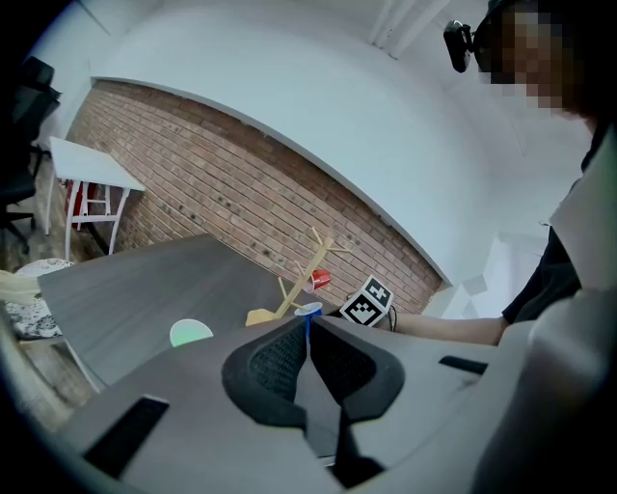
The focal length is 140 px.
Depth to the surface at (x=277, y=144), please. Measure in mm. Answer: around 771 mm
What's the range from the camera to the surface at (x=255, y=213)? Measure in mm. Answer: around 824 mm
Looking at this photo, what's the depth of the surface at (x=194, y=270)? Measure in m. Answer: around 0.438 m
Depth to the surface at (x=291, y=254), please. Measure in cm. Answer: around 89.1 cm
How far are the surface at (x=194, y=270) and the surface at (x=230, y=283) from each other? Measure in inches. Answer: around 5.7 in
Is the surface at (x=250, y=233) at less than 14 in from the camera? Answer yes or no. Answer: no
